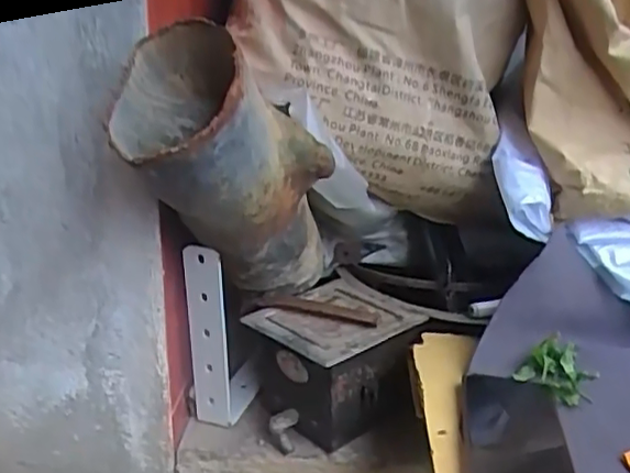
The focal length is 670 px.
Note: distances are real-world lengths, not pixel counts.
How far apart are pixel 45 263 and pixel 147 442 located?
0.201 meters

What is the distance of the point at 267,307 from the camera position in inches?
27.25

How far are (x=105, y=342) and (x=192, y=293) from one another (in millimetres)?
90

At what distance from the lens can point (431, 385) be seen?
595 millimetres

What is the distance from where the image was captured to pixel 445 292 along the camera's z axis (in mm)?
699

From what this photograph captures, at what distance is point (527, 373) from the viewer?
61.5 cm

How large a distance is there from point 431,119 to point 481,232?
17.1 cm

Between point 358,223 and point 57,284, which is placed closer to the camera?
point 57,284

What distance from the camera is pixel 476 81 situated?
25.80 inches

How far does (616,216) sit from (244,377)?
431 mm

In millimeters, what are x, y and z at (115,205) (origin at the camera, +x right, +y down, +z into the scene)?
(-165, -26, 553)

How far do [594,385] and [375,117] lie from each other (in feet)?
1.046

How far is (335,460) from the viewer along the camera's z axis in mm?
645

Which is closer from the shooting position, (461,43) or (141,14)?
(141,14)

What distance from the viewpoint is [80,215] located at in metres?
0.562

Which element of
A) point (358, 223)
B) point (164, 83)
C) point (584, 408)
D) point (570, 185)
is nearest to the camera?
point (164, 83)

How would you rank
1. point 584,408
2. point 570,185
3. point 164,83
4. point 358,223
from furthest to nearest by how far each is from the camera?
1. point 358,223
2. point 570,185
3. point 584,408
4. point 164,83

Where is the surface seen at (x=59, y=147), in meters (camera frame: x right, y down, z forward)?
(-0.209, -0.072, 0.544)

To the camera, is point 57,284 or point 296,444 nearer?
point 57,284

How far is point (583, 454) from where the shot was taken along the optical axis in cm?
50.9

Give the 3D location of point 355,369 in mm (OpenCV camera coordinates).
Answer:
(39, 126, 633)

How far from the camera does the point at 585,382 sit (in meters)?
0.589

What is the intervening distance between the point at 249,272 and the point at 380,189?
16.7cm
